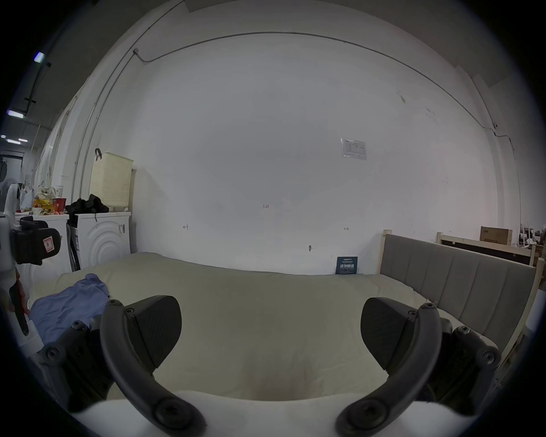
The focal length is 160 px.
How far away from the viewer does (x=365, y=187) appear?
111.4 cm

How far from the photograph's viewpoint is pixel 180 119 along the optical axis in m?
1.160

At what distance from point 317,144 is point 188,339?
1352 millimetres

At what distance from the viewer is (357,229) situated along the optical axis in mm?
1128

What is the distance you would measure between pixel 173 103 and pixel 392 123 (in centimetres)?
214.6

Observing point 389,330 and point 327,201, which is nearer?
point 389,330

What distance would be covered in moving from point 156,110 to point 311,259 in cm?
212.5

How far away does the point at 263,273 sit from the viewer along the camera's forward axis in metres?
1.078

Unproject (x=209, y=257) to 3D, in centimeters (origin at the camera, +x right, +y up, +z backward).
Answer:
(-50.0, -30.4, -117.6)

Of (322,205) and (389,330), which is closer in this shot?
(389,330)

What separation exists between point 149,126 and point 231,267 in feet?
5.437

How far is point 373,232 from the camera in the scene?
1.120 metres

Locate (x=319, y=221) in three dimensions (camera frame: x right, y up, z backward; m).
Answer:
(0.335, -0.018, -1.139)

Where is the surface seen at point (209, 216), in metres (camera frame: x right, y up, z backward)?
(-0.487, 0.020, -1.168)

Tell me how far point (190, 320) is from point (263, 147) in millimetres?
1153

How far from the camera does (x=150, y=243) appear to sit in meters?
1.204

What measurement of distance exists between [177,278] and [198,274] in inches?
5.69

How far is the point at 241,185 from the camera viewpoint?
3.776 ft

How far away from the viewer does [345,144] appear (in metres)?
1.109

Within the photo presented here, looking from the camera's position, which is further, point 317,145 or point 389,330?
point 317,145

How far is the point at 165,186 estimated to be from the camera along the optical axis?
3.875ft
